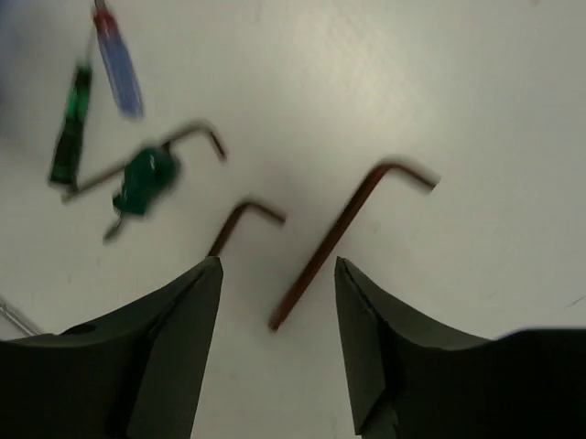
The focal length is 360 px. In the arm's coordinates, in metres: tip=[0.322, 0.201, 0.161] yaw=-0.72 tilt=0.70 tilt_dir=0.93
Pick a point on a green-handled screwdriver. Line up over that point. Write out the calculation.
Green-handled screwdriver: pixel (68, 150)
Spot straight below the gripper: (298, 210)
Gap right in the image ~ -0.185 m
Gap up in the image ~ 0.047 m
Image right, in the arm's axes = (cos(yaw), sin(yaw)) = (cos(-0.72), sin(-0.72)) = (0.752, -0.659)
Image up, in the arm's axes = (-sin(yaw), cos(yaw)) = (0.659, 0.752)
Move = gap right * image right + gap up * image up = -0.185 * (0.752, -0.659) + 0.047 * (0.659, 0.752) = (-0.108, 0.157) m
Goal = tip + move = (0.322, 0.201) + (-0.108, 0.157) = (0.214, 0.358) m
Length of the move = sqrt((-0.108)**2 + 0.157**2) = 0.191 m
Already lined up (within 0.02 m)? 0.191 >= 0.02, so no
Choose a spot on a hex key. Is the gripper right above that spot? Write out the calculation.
Hex key: pixel (387, 166)
Spot straight below the gripper: (298, 210)
Gap right in the image ~ 0.070 m
Gap up in the image ~ 0.036 m
Image right, in the arm's axes = (cos(yaw), sin(yaw)) = (cos(-0.72), sin(-0.72)) = (0.752, -0.659)
Image up, in the arm's axes = (-sin(yaw), cos(yaw)) = (0.659, 0.752)
Move = gap right * image right + gap up * image up = 0.070 * (0.752, -0.659) + 0.036 * (0.659, 0.752) = (0.076, -0.019) m
Goal = tip + move = (0.322, 0.201) + (0.076, -0.019) = (0.398, 0.182) m
Length of the move = sqrt(0.076**2 + (-0.019)**2) = 0.078 m
Lined up (within 0.02 m)? 0.078 >= 0.02, so no
